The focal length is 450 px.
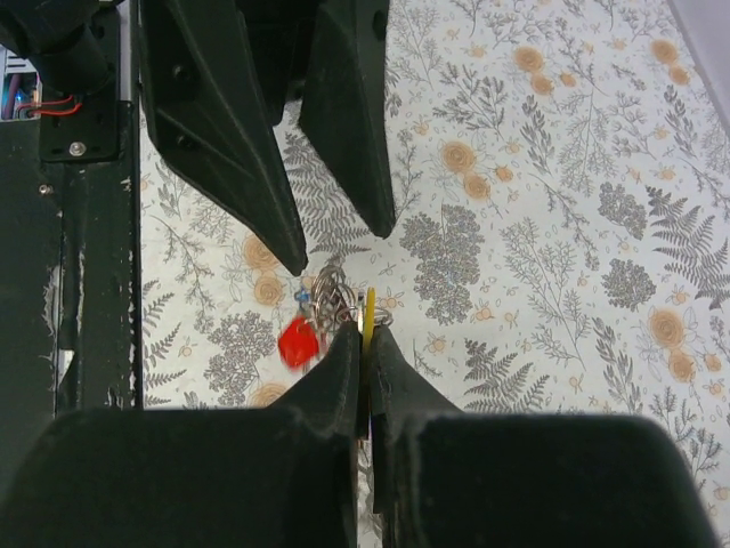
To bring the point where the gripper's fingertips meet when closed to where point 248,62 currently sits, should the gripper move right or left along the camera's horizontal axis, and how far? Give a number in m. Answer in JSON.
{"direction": "left", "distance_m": 0.038}

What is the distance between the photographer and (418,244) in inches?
18.11

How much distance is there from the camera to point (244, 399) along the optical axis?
0.393m

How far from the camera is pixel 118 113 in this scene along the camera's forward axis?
451 mm

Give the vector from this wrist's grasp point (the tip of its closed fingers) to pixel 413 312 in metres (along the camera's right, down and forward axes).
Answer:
(0.044, 0.014, 0.288)

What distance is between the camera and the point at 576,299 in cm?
46.5

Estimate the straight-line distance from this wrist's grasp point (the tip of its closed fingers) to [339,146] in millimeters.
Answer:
87

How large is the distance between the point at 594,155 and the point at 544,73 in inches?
4.89

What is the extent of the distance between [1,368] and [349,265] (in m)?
0.311

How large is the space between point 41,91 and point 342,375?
0.532 meters

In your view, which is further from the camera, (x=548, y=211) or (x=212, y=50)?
(x=548, y=211)

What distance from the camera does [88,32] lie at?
40.9 cm

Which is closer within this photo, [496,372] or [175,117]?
[175,117]

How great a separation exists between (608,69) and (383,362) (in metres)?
0.629

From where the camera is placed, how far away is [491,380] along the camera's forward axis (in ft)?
1.402

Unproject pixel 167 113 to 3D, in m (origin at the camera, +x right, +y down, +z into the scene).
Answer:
(-0.075, -0.062, 0.166)

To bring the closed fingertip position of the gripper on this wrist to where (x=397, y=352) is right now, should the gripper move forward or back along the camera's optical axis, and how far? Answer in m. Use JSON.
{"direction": "back", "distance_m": 0.034}

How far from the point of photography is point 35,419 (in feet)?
1.191

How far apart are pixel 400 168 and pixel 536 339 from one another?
22.8 cm

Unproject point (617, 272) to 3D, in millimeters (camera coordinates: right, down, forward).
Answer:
(270, -8, 482)

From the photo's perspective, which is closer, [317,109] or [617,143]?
[317,109]

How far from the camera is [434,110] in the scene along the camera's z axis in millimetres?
515

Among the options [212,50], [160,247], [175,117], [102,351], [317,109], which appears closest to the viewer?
[212,50]

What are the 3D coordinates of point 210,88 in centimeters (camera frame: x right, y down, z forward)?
(-4.9, -5.9, 13.8)

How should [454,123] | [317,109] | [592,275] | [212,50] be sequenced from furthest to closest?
[454,123], [592,275], [317,109], [212,50]

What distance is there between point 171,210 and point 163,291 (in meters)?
0.083

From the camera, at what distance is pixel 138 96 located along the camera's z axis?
0.472 meters
